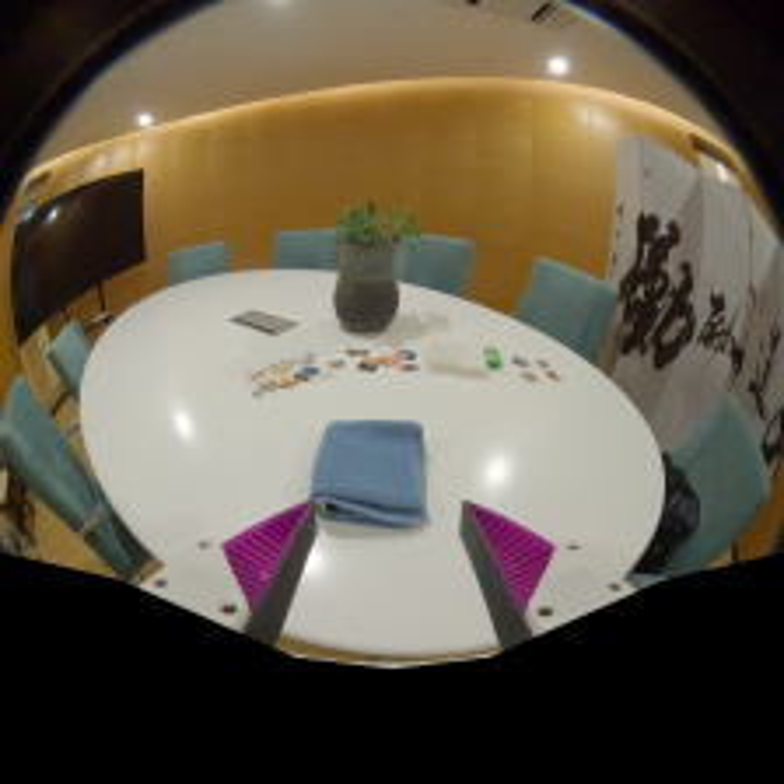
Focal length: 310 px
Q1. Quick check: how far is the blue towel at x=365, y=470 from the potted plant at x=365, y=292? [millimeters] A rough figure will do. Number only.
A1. 556

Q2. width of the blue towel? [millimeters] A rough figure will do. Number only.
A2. 163

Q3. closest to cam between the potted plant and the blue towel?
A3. blue towel

